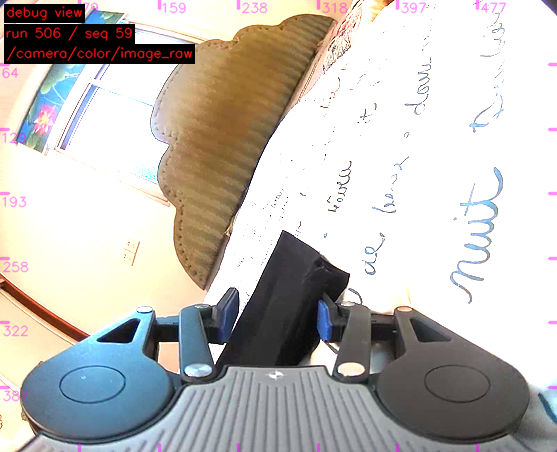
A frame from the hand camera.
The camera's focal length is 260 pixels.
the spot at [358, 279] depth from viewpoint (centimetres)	13.5
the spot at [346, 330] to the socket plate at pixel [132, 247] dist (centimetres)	169.3
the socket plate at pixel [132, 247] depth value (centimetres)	147.8
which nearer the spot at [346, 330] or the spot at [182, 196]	spot at [346, 330]
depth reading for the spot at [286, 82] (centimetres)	155.6
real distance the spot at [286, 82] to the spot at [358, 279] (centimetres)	177.6
